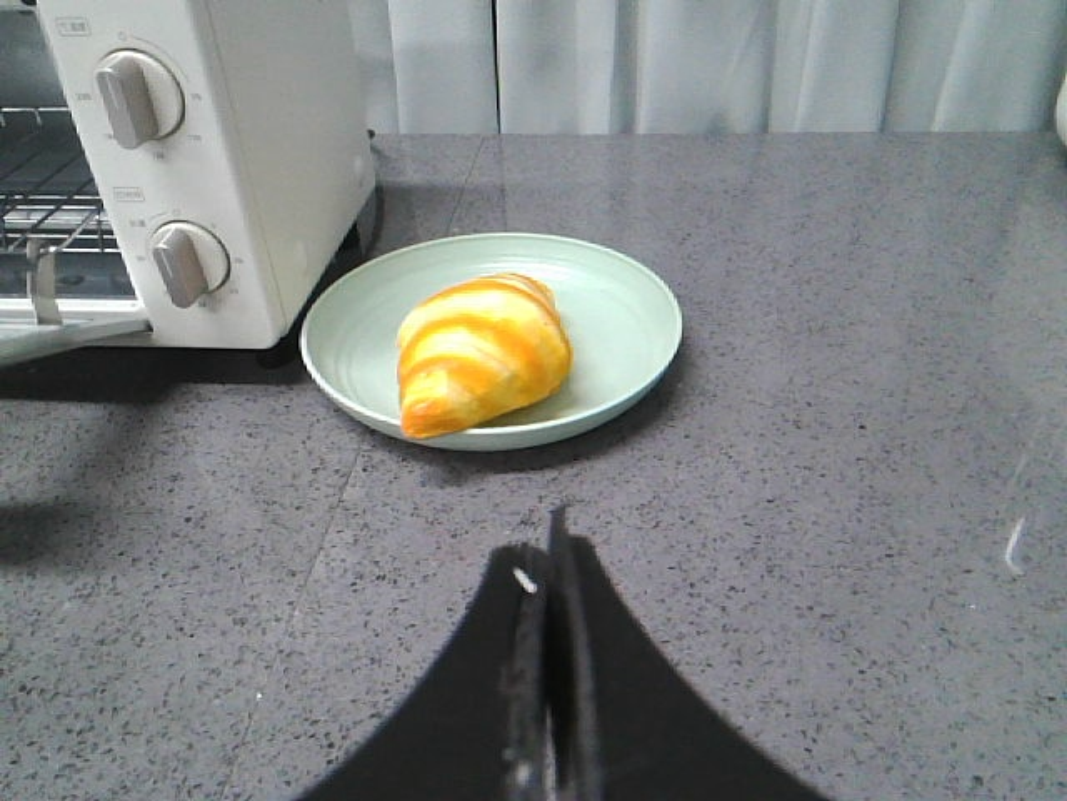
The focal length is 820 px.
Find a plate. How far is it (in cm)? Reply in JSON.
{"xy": [621, 312], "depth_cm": 45.7}
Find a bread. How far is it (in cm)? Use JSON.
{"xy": [484, 346], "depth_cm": 35.4}
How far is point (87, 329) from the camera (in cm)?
39.6
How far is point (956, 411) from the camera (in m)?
0.40
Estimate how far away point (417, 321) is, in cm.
37.4
